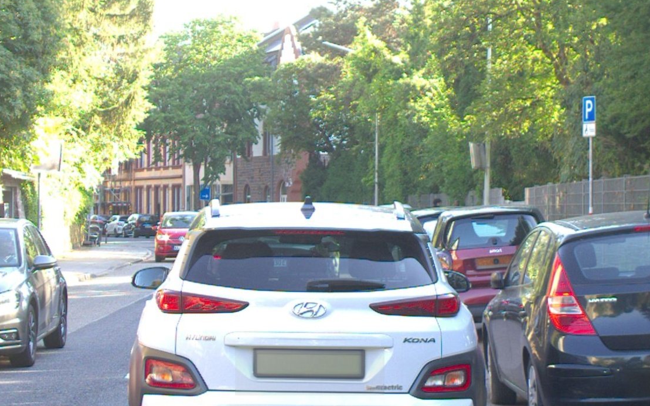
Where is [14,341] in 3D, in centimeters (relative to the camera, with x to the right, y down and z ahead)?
(-291, 129, 1873)

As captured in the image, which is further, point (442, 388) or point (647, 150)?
point (647, 150)

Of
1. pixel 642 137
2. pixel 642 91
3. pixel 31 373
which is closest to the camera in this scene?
pixel 31 373

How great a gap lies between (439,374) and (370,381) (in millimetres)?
338

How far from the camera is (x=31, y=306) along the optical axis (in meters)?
19.0

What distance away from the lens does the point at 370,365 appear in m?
9.33

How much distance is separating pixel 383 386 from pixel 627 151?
25.9m

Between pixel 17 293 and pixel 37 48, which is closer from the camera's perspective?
pixel 17 293

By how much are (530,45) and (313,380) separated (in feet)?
126

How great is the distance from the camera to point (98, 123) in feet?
206

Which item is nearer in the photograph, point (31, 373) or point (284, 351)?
point (284, 351)

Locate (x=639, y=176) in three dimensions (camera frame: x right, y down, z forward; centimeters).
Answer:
(503, -42, 3243)

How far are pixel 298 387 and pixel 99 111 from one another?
2185 inches

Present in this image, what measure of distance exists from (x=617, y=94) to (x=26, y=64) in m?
11.3

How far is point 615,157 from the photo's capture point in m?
35.9

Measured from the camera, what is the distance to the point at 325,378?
30.8ft

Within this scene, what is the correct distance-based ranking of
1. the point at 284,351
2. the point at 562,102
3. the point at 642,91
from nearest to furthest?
1. the point at 284,351
2. the point at 642,91
3. the point at 562,102

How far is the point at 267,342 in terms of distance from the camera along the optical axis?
30.6ft

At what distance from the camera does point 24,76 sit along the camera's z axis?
126ft

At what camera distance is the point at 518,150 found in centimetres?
5703

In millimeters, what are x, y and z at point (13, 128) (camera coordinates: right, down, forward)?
(-6438, -1533, 41316)

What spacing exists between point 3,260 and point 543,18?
28.3 m

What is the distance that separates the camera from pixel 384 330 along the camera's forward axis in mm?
9376
